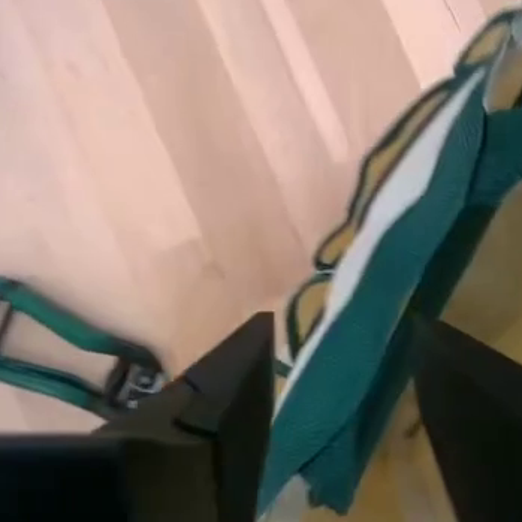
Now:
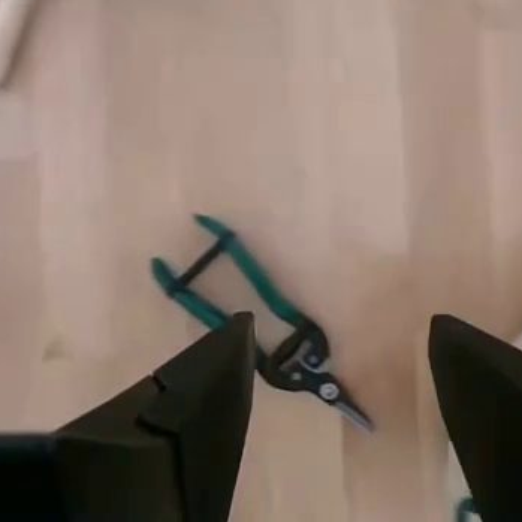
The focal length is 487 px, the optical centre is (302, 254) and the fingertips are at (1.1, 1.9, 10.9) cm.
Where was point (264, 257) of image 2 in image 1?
[59, 295]
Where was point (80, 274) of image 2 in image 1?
out of view
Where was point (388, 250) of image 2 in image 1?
[179, 240]
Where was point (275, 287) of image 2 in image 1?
[85, 323]
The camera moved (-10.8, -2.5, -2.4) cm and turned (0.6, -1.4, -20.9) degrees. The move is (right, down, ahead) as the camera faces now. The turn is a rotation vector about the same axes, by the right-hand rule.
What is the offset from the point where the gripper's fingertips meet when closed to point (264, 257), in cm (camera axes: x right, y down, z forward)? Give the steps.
Match in image 1: (59, 295)
Lens distortion: small
Without the rotation = (59, 295) rotated by (-0.6, 1.4, 20.9) degrees = (74, 213)
Parallax in x = 74 - 264 = -190 px
Pixels from centre = 74 - 302 = -228 px
Depth = (focal length * move right - pixels from centre * move ahead) / parallax = (487 * (-10.8) - (-228) * (-2.4)) / (-190) = (-5259.6 - 547.2) / (-190) = -5806.8 / (-190) = 30.6 cm
Right of the camera = (x - centre x) * depth / focal length = (264 - 302) * 30.6 / 487 = -2.4 cm
Down from the camera = (y - centre y) * depth / focal length = (257 - 254) * 30.6 / 487 = 0.2 cm
Offset = (right, down, depth) - fingertips = (-2.4, 0.2, 30.6) - (1.1, 1.9, 10.9) = (-3.5, -1.7, 19.7) cm
Would closing now pinch that exact spot? no
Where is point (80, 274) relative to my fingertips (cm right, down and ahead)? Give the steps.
Match in image 1: out of view, so can't triangulate
Depth: about 30.7 cm
Right of the camera = (x - centre x) * depth / focal length = (80 - 302) * 30.7 / 487 = -14.0 cm
Down from the camera = (y - centre y) * depth / focal length = (274 - 254) * 30.7 / 487 = 1.3 cm
Offset = (right, down, depth) - fingertips = (-14.0, 1.3, 30.7) - (1.1, 1.9, 10.9) = (-15.1, -0.6, 19.8) cm
Would closing now pinch that exact spot? no
